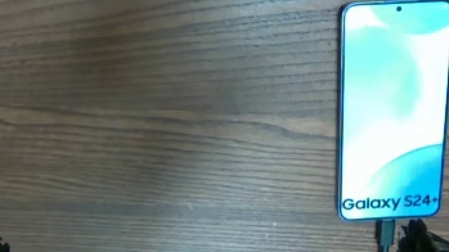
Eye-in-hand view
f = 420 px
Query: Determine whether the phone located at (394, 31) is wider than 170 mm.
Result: no
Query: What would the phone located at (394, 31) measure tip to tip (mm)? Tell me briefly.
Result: Roughly 156 mm.
